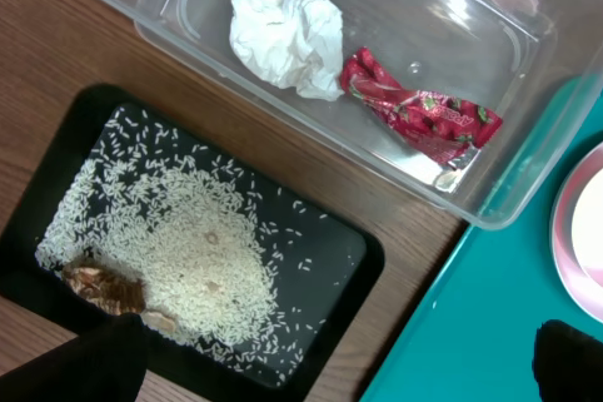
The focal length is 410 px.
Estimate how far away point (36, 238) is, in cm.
34.3
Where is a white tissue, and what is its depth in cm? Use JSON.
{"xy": [287, 16], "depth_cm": 30.5}
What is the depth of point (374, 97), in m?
0.322
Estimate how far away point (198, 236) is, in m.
0.351
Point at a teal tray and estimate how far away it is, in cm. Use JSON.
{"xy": [454, 372], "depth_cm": 37.9}
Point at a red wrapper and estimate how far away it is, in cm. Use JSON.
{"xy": [443, 123], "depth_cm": 30.9}
